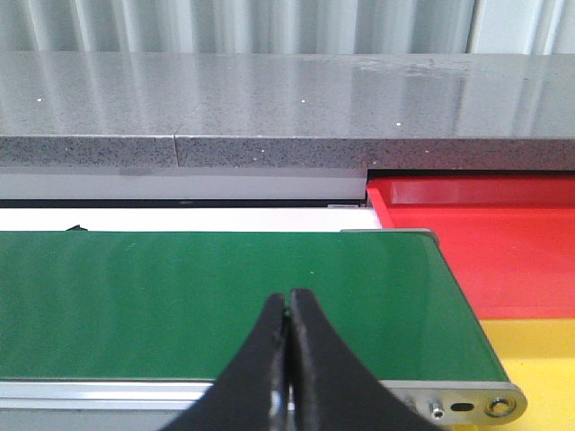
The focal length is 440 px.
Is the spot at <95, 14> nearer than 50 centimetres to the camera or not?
No.

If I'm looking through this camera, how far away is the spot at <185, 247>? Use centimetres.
~34.3 centimetres.

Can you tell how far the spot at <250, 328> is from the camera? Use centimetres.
~26.5 centimetres.

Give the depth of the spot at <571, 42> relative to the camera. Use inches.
~37.5 inches.

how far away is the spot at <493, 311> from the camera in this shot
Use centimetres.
~33.5 centimetres.

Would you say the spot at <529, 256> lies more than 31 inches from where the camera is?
No.

